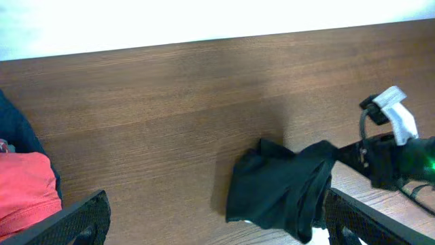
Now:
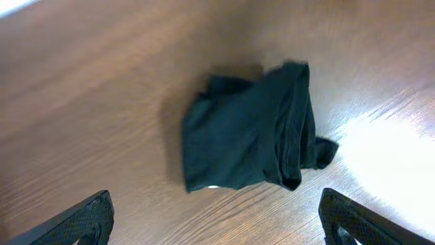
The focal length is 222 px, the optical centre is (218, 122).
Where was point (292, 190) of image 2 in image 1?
[303, 243]
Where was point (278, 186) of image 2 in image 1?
[293, 237]
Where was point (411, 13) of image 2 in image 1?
hidden
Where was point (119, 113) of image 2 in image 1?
[191, 144]
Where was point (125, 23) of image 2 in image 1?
[213, 84]
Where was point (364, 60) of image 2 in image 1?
hidden
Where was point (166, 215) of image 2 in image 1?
[203, 237]
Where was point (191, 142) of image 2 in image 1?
[238, 182]
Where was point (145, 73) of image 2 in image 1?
[217, 121]
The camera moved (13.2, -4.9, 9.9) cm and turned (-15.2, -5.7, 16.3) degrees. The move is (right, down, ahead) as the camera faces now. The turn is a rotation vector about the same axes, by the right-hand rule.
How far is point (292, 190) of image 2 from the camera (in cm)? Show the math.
Match in image 1: (303, 243)
Lens distortion: small
Without the rotation = (303, 243) rotated by (15.2, 5.7, -16.3) degrees = (342, 150)
Disparity in x = 342 - 292 = 50 px
Pixels from centre = 342 - 218 = 124 px
Depth = (focal length * move right - pixels from centre * move ahead) / disparity = (222 * 13.2 - 124 * 9.9) / 50 = (2930.4 - 1227.6) / 50 = 1702.8 / 50 = 34.1 cm
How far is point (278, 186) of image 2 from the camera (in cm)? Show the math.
Match in image 1: (293, 237)
Lens distortion: small
Without the rotation = (293, 237) rotated by (15.2, 5.7, -16.3) degrees = (331, 147)
Disparity in x = 331 - 278 = 53 px
Pixels from centre = 331 - 218 = 113 px
Depth = (focal length * move right - pixels from centre * move ahead) / disparity = (222 * 13.2 - 113 * 9.9) / 53 = (2930.4 - 1118.7) / 53 = 1811.7 / 53 = 34.2 cm
